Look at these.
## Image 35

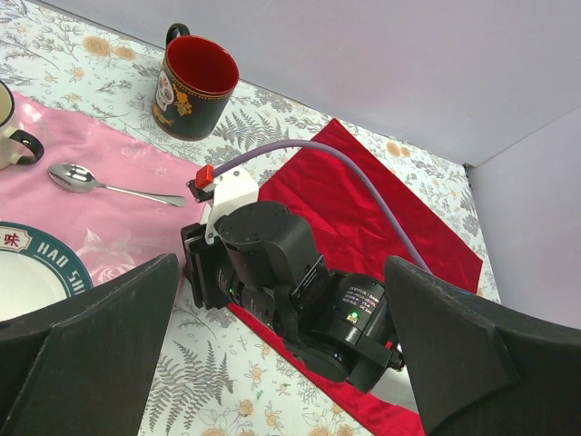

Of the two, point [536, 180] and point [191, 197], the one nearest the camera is point [191, 197].
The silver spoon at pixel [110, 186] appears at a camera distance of 46.5 cm.
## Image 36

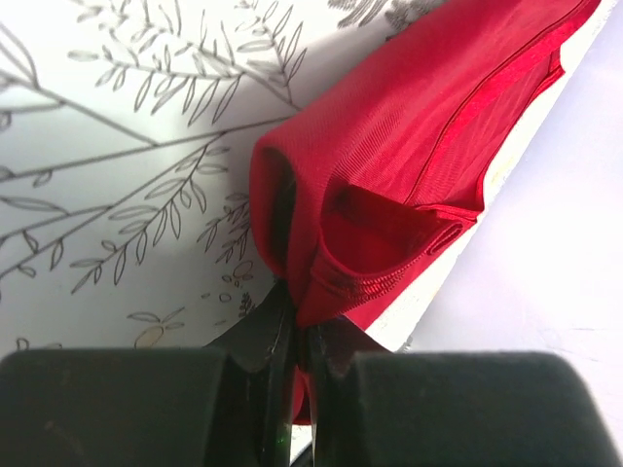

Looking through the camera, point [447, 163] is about 22.3 cm away.
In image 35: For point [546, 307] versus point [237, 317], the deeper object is point [546, 307].
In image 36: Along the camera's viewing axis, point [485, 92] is 19.1 cm out.
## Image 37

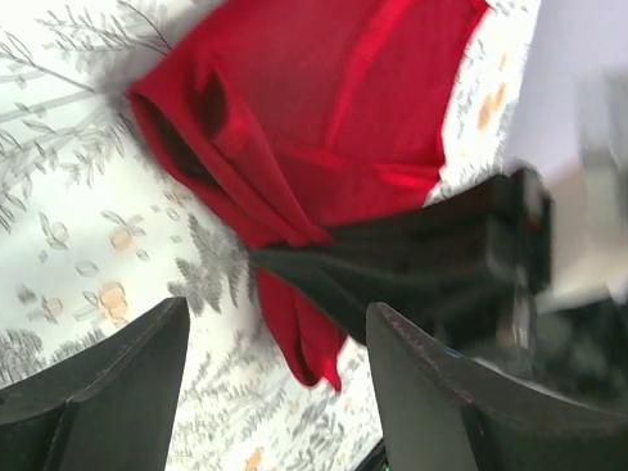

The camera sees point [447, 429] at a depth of 7.8 cm.
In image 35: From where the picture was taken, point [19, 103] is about 44.8 cm away.
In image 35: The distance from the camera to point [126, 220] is 46.1 cm.
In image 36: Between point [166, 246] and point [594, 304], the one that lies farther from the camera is point [594, 304].
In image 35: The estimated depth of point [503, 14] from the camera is 57.6 cm.
